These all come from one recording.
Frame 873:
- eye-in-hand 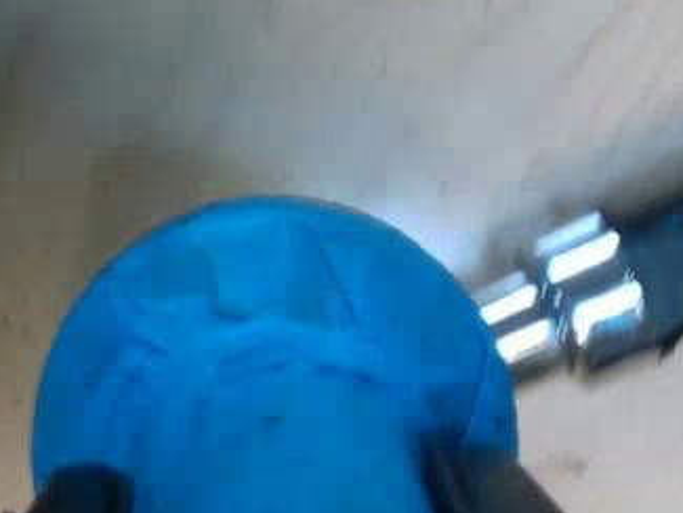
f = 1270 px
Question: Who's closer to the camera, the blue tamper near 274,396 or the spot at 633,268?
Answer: I'd say the blue tamper near 274,396.

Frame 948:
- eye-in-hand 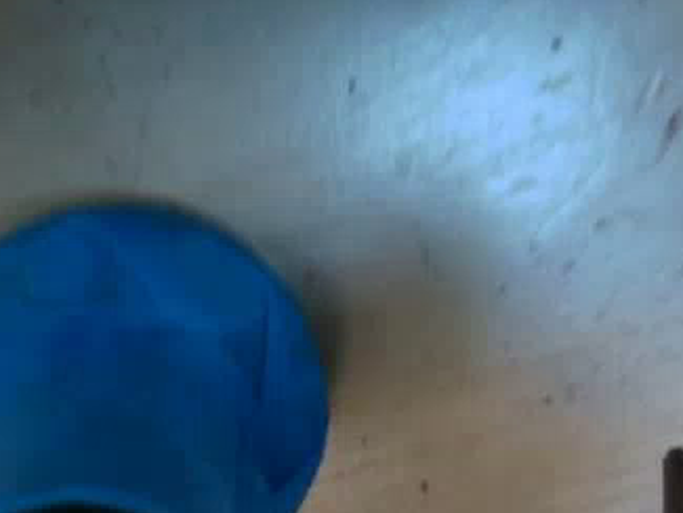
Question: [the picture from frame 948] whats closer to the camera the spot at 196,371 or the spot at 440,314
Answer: Closer: the spot at 196,371

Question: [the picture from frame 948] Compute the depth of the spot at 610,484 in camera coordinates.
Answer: Estimated at 17.4 cm.

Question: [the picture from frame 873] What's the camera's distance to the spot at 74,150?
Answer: I'd estimate 20.4 cm.

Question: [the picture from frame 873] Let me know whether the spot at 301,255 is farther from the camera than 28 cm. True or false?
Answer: false

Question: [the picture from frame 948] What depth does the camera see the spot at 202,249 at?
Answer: The depth is 15.1 cm.

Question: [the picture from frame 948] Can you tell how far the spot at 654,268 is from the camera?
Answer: 16.9 cm from the camera.

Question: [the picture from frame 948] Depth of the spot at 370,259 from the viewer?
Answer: The depth is 16.4 cm.

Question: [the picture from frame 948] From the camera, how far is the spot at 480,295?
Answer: Roughly 16.7 cm from the viewpoint.

